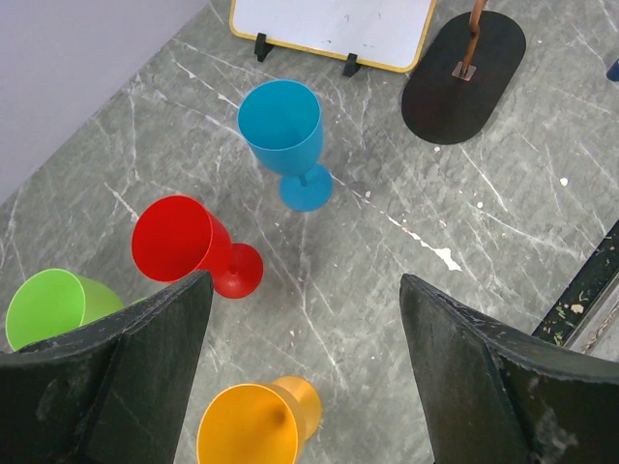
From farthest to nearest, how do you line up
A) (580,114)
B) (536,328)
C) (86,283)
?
(580,114) → (536,328) → (86,283)

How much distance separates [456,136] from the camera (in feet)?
1.651

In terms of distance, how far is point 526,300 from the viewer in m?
0.437

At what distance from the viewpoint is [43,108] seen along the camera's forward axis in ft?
1.847

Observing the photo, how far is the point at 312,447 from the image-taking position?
0.429 meters

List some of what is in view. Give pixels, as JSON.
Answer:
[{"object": "orange glass", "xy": [253, 425]}]

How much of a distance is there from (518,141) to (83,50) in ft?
2.073

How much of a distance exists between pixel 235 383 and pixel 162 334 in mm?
392

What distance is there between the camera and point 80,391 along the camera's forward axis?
6.9 centimetres

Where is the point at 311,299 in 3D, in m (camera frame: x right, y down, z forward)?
(0.004, 0.081, 0.478)

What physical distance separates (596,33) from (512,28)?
0.115 m

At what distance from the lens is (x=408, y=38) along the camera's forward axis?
20.22 inches

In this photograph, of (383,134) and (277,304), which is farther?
(383,134)

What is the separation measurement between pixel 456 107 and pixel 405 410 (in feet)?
1.280

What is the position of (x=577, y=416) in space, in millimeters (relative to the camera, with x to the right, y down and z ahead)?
(39, 27, 55)

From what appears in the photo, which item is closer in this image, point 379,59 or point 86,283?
point 86,283

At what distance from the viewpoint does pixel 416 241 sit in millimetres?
478

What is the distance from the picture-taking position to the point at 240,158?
55.5cm
